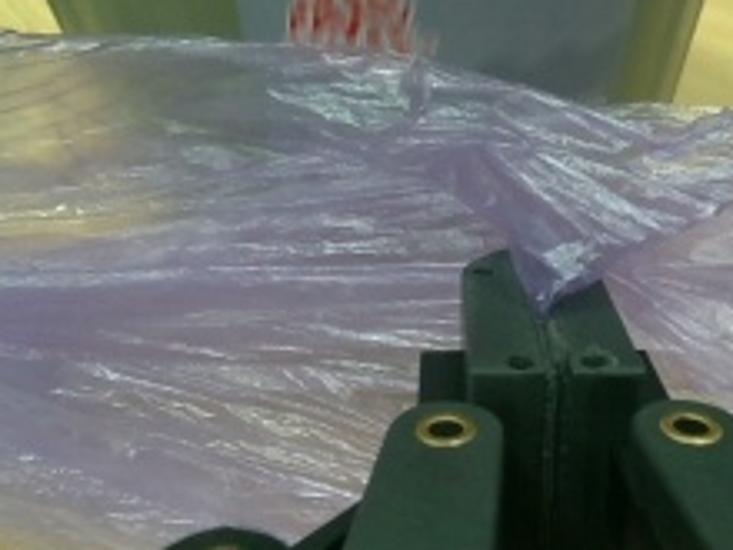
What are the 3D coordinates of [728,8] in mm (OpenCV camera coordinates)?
(196, -145, 367)

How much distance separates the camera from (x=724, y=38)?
1.120 ft

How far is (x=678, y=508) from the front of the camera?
59 mm

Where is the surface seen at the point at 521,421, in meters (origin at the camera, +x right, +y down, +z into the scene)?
(0.017, 0.016, 0.078)

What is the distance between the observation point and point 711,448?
0.212ft

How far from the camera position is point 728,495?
0.191 feet

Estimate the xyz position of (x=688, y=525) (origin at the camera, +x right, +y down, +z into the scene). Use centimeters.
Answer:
(2.6, 2.1, 5.7)

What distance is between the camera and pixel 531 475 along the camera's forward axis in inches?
3.08

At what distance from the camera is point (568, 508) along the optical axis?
0.258 ft

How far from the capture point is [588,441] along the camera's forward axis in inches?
3.05

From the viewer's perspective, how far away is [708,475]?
0.201 feet

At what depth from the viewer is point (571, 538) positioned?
7.8cm
